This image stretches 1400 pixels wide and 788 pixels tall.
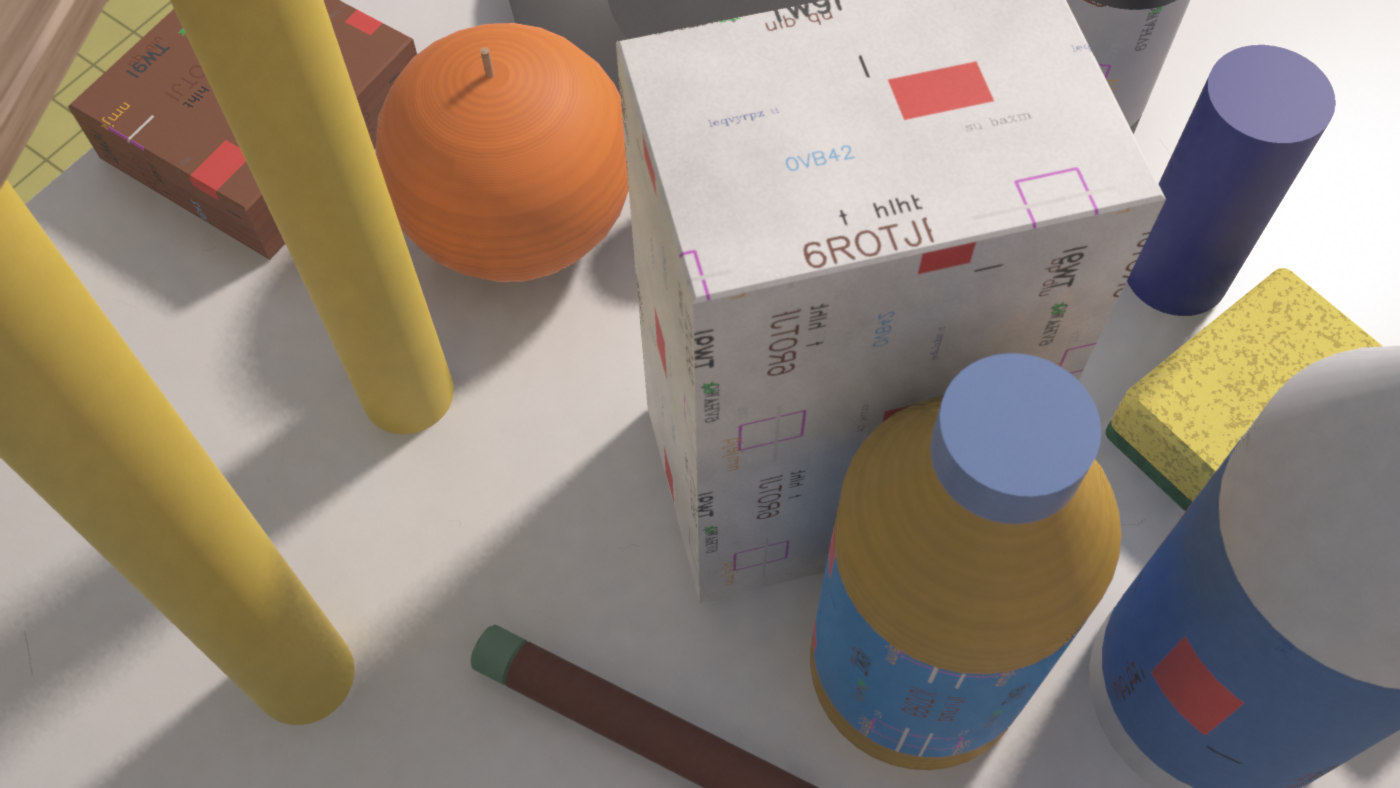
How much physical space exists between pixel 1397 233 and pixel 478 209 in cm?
29.8

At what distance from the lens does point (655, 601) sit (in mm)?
404

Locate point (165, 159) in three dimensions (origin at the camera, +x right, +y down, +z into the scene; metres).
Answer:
(-0.168, -0.074, 0.443)

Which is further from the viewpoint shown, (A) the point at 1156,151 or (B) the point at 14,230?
(A) the point at 1156,151

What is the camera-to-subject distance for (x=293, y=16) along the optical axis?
0.278 m

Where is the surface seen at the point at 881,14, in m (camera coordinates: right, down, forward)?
(0.037, -0.078, 0.291)

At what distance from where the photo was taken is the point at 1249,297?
42.0 centimetres

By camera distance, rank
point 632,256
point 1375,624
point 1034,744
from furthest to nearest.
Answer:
point 632,256 > point 1034,744 > point 1375,624

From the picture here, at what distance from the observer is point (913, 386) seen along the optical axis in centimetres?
31.4

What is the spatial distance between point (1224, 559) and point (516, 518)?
0.206m

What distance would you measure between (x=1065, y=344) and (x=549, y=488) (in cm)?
17.0

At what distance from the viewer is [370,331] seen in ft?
1.233

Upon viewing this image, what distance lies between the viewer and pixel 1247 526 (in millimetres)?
277

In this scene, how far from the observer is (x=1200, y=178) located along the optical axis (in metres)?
0.394

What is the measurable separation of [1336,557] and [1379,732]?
0.070 meters

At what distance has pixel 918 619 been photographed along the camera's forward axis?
290 millimetres

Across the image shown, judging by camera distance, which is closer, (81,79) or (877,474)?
(877,474)
